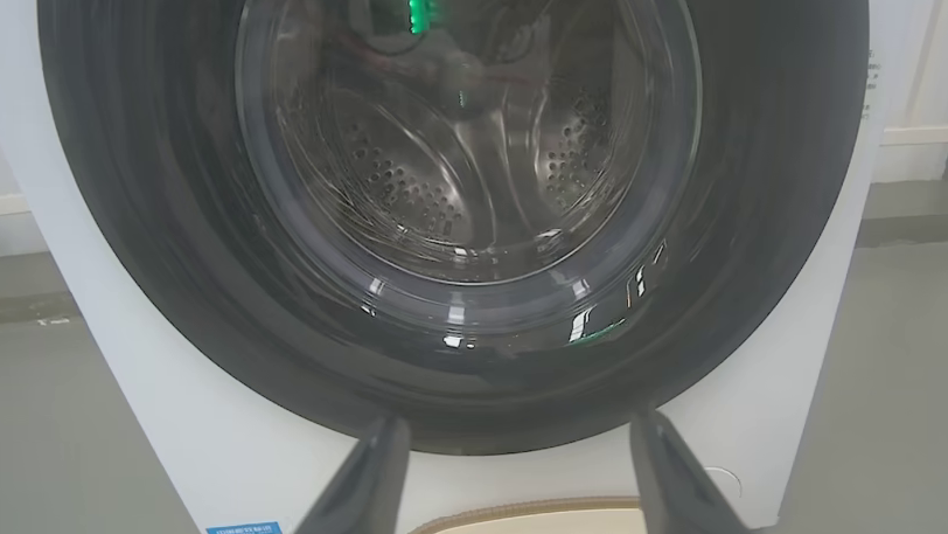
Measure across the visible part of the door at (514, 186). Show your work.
True size ≈ 46.4 cm
Opposite edges: (78, 186), (838, 186)
Size in pixels = 838 − 78 = 760 px
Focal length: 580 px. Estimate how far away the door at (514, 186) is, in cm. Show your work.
Depth = focal length × true size ÷ size in pixels = 580 × 46.4 ÷ 760 = 35.4 cm
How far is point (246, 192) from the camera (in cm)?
36.6
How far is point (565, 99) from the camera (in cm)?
40.8
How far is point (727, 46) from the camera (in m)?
0.34
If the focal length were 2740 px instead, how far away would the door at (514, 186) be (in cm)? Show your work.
Depth = focal length × true size ÷ size in pixels = 2740 × 46.4 ÷ 760 = 167.3 cm
